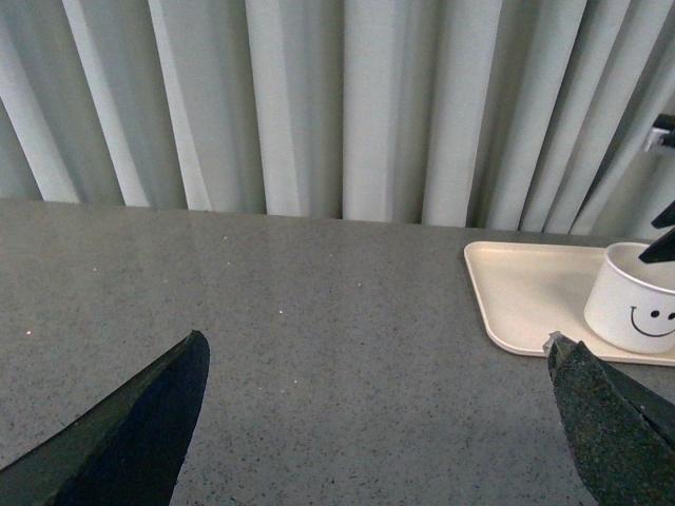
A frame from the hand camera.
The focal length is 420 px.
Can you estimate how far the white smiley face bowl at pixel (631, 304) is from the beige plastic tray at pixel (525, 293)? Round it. 13 cm
